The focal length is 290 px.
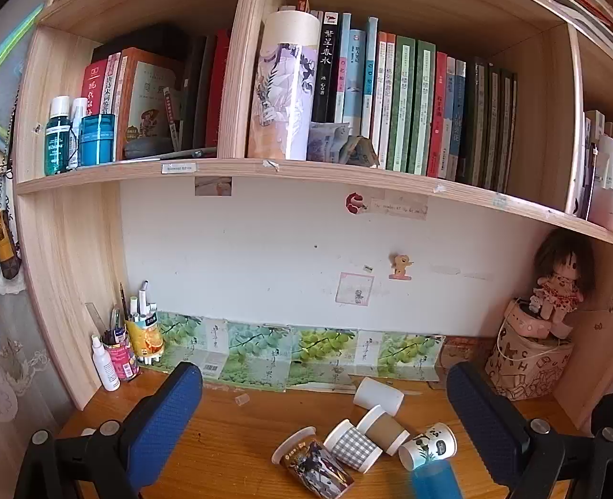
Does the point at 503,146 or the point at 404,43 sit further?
the point at 503,146

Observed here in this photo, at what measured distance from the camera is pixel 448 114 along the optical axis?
0.363m

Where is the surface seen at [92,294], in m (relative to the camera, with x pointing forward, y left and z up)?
(0.489, 0.452, -0.081)

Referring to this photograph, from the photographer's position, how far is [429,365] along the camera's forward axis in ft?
2.118

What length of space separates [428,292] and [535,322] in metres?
0.270

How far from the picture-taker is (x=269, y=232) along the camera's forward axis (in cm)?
58.2

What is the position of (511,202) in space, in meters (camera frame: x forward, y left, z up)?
(0.246, -0.209, 0.055)

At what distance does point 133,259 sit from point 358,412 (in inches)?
24.04

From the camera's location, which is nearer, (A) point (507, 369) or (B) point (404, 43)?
(B) point (404, 43)

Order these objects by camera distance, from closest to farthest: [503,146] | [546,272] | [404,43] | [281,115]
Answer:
1. [281,115]
2. [404,43]
3. [503,146]
4. [546,272]

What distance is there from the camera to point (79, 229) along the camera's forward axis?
0.444 metres

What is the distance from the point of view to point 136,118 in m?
0.419

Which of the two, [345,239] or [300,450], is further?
[345,239]

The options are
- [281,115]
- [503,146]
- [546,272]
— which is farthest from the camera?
[546,272]

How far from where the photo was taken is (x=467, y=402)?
8.0 cm

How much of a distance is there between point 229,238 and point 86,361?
41.4 centimetres

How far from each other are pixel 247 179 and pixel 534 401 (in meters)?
0.851

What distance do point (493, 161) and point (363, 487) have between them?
55.1 cm

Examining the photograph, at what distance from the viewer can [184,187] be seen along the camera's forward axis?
1.848 feet

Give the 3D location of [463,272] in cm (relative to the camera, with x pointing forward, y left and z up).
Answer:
(57.8, -34.4, -4.5)

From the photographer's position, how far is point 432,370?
2.078 ft

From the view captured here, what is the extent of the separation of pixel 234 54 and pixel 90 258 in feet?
1.615

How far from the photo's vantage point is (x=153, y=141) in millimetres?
417
